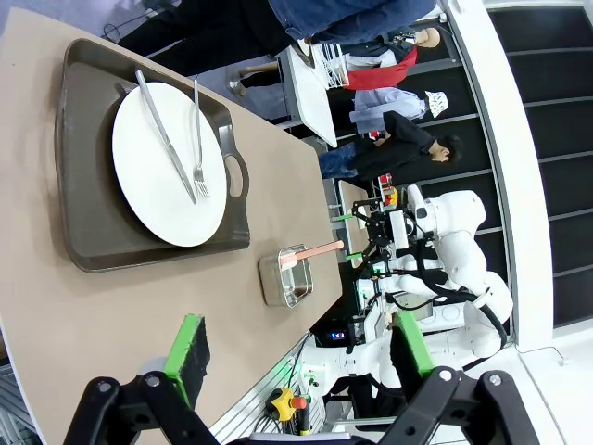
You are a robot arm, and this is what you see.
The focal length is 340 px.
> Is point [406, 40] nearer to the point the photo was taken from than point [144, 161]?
no
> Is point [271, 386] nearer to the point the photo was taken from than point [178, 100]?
no
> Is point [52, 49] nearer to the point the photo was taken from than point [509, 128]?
yes
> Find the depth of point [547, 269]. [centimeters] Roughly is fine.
around 300 cm
